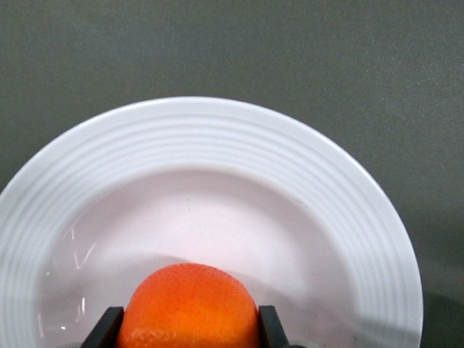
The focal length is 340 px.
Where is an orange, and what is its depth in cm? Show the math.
Location: (188, 344)
Edges: (117, 339), (258, 339)
Size in the image = 258 - 117 = 141 px
True size ≈ 5.6 cm
Depth = focal length × true size / size in the image = 340 × 5.6 / 141 = 13.5 cm
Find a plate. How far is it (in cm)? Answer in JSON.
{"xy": [229, 185], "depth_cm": 17.1}
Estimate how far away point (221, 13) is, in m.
0.168
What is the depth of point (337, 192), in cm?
16.0
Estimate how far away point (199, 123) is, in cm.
15.6
